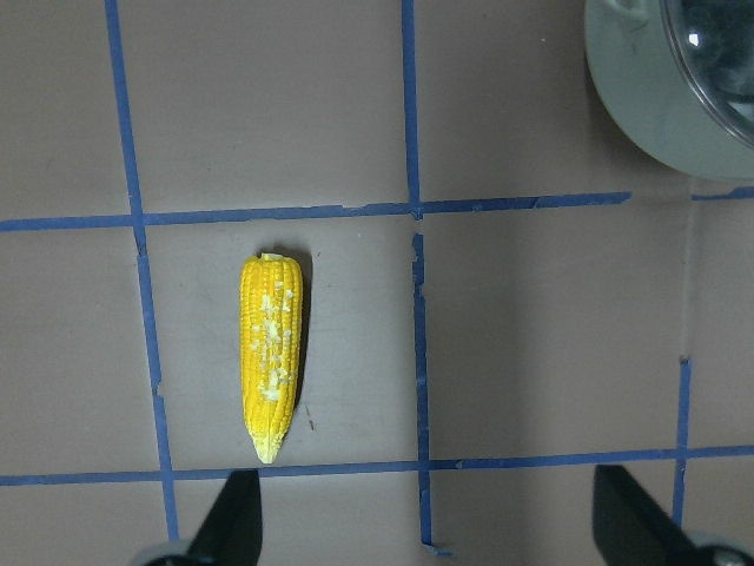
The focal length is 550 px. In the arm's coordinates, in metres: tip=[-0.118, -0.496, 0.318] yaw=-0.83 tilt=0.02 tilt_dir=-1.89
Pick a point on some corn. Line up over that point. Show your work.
Corn: pixel (271, 277)
Where the gripper would land: (393, 302)
Offset right in the picture ≈ -0.098 m
Offset up in the picture ≈ 0.030 m
Picture right, in the arm's axes = (cos(yaw), sin(yaw)) = (cos(-0.83), sin(-0.83)) = (0.675, -0.738)
Picture up, in the arm's axes = (-sin(yaw), cos(yaw)) = (0.738, 0.675)
Move = offset right · picture right + offset up · picture up = -0.098 · (0.675, -0.738) + 0.030 · (0.738, 0.675) = (-0.044, 0.093) m
Goal = tip + move = (-0.118, -0.496) + (-0.044, 0.093) = (-0.162, -0.403) m
Length of the move = √((-0.044)² + 0.093²) = 0.103 m
Lined up to begin with (within 0.02 m)? 0.103 ≥ 0.02, so no
